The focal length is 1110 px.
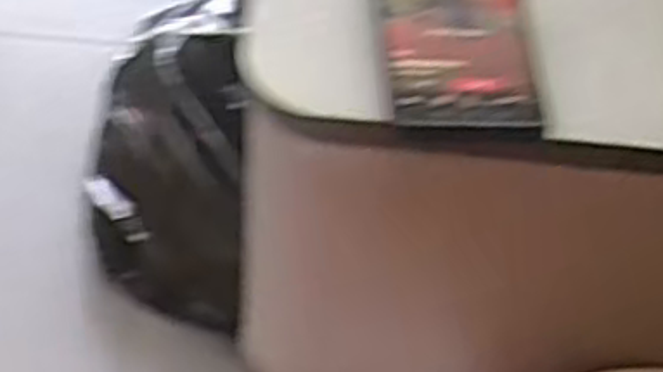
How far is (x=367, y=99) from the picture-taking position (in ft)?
1.690

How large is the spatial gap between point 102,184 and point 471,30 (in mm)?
516

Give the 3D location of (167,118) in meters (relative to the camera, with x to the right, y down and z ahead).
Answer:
(-0.147, -0.060, 0.995)

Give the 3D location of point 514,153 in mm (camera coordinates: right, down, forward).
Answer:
(83, -15, 507)

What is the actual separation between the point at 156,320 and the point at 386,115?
0.493m

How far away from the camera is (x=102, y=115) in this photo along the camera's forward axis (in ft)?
3.476

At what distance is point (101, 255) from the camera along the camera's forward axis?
96.4cm

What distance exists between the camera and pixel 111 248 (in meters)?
0.960

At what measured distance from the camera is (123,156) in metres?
0.973

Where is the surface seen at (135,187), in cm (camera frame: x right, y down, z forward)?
(-17.0, 0.2, 96.5)

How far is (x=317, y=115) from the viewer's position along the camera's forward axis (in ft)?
1.703

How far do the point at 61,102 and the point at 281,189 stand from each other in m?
0.491

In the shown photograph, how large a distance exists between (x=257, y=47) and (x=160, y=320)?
0.456 metres

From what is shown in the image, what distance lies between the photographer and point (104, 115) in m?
1.060

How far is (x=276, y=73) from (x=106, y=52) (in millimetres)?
587

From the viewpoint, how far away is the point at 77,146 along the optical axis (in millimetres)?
1042

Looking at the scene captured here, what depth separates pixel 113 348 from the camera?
0.897 meters
